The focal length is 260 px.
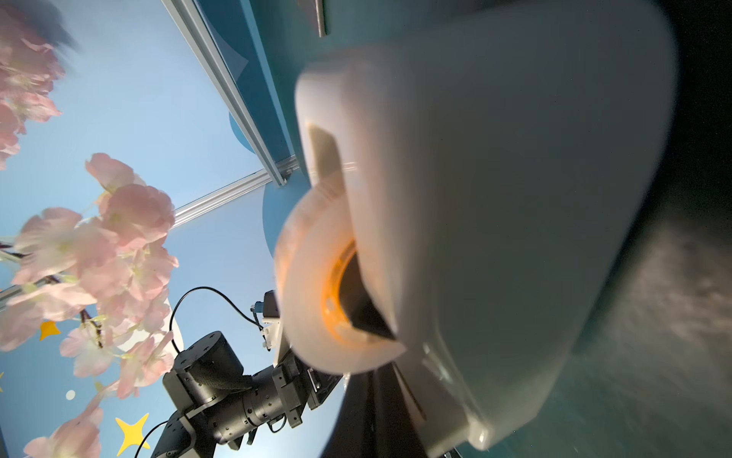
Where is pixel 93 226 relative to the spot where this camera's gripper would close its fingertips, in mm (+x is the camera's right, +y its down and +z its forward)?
(-151, -47, 46)

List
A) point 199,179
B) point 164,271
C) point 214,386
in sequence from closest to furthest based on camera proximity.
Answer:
1. point 164,271
2. point 214,386
3. point 199,179

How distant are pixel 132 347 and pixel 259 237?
2.190 ft

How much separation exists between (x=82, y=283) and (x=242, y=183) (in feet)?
2.61

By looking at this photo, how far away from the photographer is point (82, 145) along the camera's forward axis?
0.54m

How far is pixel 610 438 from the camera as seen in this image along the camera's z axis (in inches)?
3.47

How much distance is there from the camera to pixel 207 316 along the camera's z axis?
81.0cm

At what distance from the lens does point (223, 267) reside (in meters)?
0.84

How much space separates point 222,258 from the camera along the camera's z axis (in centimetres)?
84.6

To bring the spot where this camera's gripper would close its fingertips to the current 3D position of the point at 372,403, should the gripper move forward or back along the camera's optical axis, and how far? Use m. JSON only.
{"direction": "back", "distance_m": 0.027}

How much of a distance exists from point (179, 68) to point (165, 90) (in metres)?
0.06

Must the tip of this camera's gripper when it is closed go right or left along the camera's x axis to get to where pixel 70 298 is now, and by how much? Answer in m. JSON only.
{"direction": "left", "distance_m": 0.163}

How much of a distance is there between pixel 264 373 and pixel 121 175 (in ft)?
0.95

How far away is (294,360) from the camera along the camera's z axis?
0.33 meters

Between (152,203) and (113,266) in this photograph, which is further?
(152,203)

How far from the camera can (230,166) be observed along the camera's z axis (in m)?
0.81

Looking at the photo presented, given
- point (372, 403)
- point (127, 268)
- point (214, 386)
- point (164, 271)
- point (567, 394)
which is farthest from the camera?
point (214, 386)

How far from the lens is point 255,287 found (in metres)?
0.83

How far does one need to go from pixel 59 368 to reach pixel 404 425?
1100mm

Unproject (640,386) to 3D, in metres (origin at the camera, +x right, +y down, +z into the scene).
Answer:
(0.075, 0.042, 0.070)

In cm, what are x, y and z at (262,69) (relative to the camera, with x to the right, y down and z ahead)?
(-21.1, -28.5, 52.4)

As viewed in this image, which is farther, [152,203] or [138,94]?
[138,94]

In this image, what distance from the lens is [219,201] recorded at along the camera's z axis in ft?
2.84

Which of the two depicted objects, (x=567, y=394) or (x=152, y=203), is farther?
(x=152, y=203)

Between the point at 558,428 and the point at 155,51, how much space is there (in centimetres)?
68.3

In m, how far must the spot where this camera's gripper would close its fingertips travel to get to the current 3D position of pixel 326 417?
0.89

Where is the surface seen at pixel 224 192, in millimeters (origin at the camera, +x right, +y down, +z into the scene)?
(-474, -84, 863)
